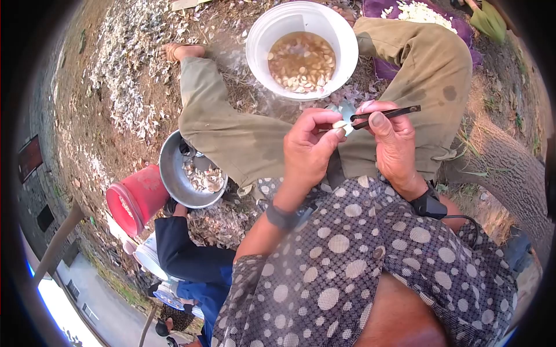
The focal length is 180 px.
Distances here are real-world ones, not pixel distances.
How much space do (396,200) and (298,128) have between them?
0.199 m

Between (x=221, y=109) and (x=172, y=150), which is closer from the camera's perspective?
(x=221, y=109)

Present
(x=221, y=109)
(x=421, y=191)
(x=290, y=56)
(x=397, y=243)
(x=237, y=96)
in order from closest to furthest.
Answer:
(x=397, y=243)
(x=421, y=191)
(x=221, y=109)
(x=290, y=56)
(x=237, y=96)

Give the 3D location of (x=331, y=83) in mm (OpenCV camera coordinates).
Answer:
(139, -302, 496)

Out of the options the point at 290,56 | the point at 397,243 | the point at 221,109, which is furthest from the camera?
the point at 290,56

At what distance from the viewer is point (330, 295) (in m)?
0.152

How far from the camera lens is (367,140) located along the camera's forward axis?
346mm

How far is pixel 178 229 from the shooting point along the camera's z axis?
0.700m

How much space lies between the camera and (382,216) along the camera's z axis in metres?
0.225

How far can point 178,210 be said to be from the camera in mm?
858

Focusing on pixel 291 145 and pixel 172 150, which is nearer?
pixel 291 145

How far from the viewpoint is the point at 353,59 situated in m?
0.349

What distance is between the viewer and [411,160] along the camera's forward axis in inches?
8.62

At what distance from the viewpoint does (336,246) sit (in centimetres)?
20.1

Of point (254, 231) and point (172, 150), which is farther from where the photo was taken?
point (172, 150)

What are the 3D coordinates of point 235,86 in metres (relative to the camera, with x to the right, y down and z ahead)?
(-0.225, -0.397, 0.673)

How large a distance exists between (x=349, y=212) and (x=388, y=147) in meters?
0.109

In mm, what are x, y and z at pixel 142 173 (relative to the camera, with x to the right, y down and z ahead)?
(-810, -28, 749)

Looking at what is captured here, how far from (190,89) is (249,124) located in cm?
25.8

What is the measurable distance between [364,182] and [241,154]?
0.278m

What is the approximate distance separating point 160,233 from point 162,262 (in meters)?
0.139

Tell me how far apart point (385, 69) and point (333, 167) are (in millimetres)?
529

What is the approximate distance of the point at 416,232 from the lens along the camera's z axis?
0.570 ft
